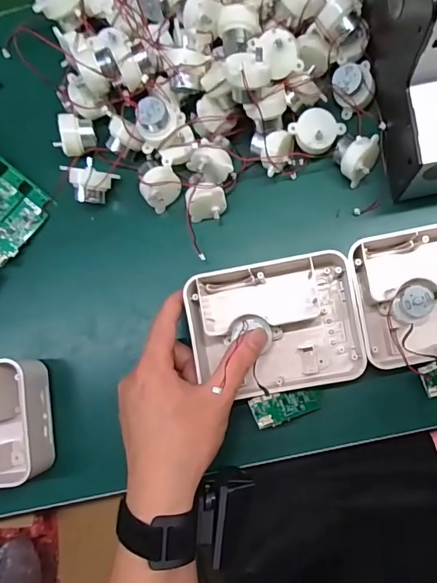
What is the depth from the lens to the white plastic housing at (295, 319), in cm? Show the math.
Edge pixels: (190, 341), (358, 311)
Actual size across the view ≈ 13.6 cm
Apparent size = √((358 − 190)² + (341 − 311)²) = 171 px
Focal length ≈ 440 px
Distance = focal length × actual size / apparent size = 440 × 13.6 / 171 = 35.0 cm
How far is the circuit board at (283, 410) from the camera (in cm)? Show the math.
Edge pixels: (252, 415), (319, 399)
Actual size across the view ≈ 5.3 cm
Apparent size = √((319 − 252)² + (415 − 399)²) = 69 px
Distance = focal length × actual size / apparent size = 440 × 5.3 / 69 = 33.8 cm
